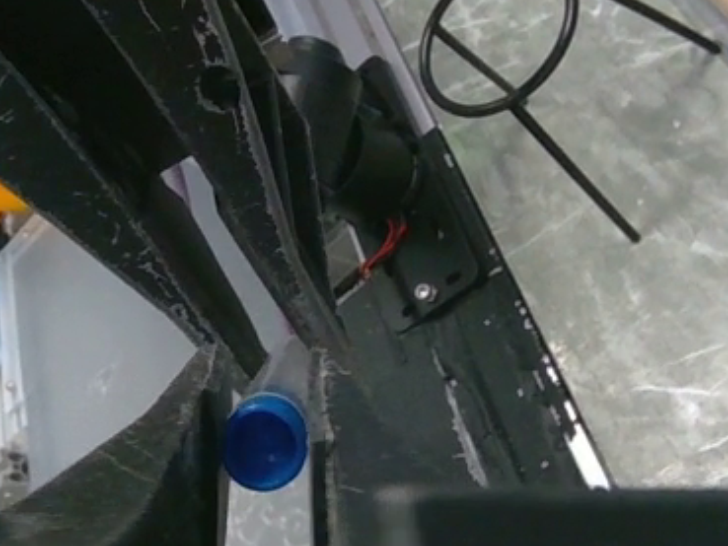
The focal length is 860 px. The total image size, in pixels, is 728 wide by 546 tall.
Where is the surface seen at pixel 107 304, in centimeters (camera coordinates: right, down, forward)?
(-23.1, 2.8, 75.5)

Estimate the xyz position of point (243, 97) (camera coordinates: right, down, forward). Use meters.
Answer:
(-0.023, -0.034, 0.163)

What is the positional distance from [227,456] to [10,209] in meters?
0.847

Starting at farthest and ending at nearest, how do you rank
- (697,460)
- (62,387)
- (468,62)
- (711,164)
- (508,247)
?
1. (62,387)
2. (468,62)
3. (508,247)
4. (711,164)
5. (697,460)

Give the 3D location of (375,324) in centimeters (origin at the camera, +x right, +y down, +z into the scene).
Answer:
(0.6, 3.2, 54.7)

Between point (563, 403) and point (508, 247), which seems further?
point (508, 247)

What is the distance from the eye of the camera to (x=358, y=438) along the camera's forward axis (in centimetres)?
9.7

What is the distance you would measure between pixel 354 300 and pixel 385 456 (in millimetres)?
470

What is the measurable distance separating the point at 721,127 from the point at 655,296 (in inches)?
3.60

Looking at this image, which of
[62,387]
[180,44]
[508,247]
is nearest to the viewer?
[180,44]

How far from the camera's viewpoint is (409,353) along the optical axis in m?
0.525

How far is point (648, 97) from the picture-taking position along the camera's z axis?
1.544 feet

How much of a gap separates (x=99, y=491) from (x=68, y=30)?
0.360 feet

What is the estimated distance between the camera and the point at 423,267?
530mm

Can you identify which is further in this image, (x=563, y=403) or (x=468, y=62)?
(x=468, y=62)

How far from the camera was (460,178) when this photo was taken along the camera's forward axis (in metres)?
0.539

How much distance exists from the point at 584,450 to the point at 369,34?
33.8cm

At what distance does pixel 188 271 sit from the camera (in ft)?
0.588

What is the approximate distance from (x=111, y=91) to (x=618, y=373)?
0.333m

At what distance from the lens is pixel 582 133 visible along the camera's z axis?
1.610 ft

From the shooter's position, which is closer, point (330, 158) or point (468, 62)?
point (330, 158)

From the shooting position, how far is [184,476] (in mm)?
89

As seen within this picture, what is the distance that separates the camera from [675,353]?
426 mm
